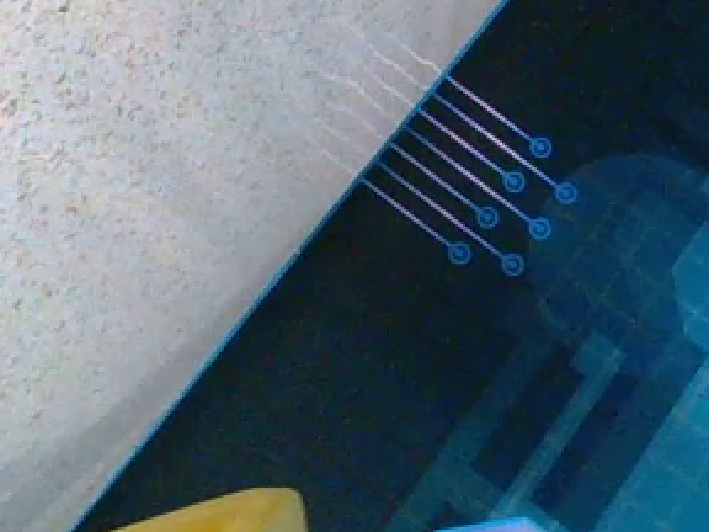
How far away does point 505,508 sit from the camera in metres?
0.721

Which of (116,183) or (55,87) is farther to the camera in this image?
(116,183)

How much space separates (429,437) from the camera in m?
0.732

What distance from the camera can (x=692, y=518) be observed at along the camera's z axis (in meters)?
0.715

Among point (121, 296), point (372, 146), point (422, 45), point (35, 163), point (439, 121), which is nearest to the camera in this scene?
point (35, 163)

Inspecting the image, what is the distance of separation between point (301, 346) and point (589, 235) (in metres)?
0.242

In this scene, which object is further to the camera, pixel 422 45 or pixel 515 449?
pixel 515 449

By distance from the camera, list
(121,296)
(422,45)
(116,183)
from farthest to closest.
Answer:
(422,45) → (121,296) → (116,183)

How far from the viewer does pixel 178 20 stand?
29.5 cm

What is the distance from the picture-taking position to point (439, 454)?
72.9 cm

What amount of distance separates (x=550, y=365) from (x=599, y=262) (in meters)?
0.092

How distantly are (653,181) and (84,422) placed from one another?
0.476m

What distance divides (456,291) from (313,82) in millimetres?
333

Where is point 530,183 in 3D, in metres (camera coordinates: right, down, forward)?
(0.143, -0.067, 0.765)

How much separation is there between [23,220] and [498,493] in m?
0.503

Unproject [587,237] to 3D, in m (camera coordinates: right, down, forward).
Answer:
(0.187, -0.022, 0.756)

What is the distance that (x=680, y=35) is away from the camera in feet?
2.575

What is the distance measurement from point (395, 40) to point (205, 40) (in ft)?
0.736

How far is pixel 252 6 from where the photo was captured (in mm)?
331

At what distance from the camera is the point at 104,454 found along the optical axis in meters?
0.607

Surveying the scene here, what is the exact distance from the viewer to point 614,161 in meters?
0.767

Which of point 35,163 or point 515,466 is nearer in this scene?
point 35,163

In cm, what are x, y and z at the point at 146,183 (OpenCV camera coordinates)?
(-7.5, -3.1, 36.5)
